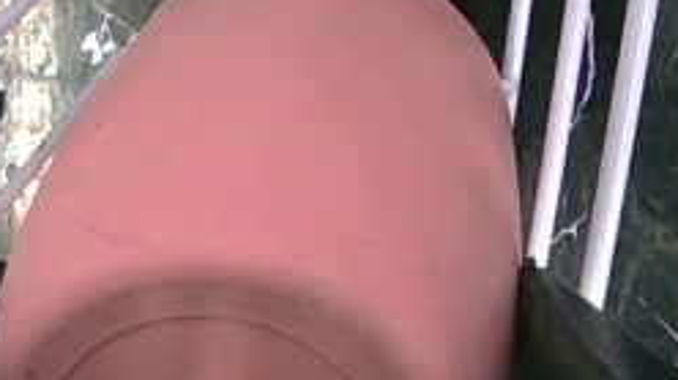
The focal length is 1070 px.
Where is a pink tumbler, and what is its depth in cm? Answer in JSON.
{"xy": [258, 364], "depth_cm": 10.5}
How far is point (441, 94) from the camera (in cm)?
13.9
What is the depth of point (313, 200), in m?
0.110
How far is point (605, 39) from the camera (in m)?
0.220
